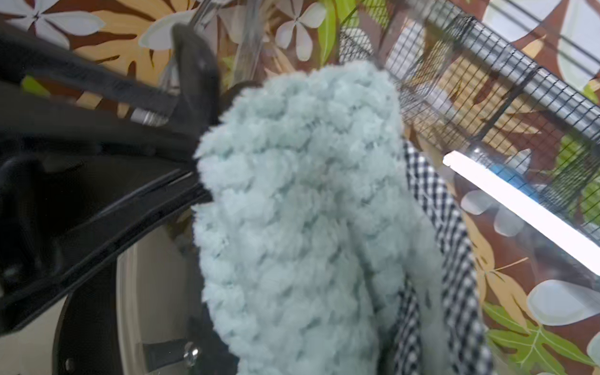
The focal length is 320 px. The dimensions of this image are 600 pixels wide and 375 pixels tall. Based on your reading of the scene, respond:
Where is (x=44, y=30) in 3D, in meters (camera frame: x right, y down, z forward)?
(-0.344, -0.201, 0.480)

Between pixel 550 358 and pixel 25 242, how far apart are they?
0.752 metres

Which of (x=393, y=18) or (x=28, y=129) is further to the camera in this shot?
(x=393, y=18)

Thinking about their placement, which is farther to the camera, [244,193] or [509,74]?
[509,74]

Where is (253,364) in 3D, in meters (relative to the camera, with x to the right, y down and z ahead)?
(-0.013, 0.047, 0.095)

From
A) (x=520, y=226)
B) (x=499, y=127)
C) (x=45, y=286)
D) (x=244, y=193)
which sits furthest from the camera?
(x=520, y=226)

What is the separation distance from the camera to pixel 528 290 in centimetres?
53.0

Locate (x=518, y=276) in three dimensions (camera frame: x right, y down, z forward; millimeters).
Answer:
(391, 148, 534)

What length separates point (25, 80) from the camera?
0.115 m

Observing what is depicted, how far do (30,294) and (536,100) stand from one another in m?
0.546

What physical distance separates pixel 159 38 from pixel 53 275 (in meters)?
0.602

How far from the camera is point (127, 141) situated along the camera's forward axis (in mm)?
96

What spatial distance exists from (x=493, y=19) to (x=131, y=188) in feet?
1.666

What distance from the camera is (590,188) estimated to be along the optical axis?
1.365 feet

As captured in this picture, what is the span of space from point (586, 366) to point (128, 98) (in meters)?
0.750

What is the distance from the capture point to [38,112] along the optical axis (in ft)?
0.273

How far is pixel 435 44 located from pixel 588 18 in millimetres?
195

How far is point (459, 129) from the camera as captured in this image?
51.2 centimetres

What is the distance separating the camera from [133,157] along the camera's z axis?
10.1 centimetres

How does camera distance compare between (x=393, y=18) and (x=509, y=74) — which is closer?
(x=509, y=74)

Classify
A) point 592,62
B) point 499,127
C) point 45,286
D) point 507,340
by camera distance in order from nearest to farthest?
point 45,286
point 592,62
point 499,127
point 507,340

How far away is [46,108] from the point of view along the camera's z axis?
85 mm

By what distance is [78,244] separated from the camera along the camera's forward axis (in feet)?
0.356
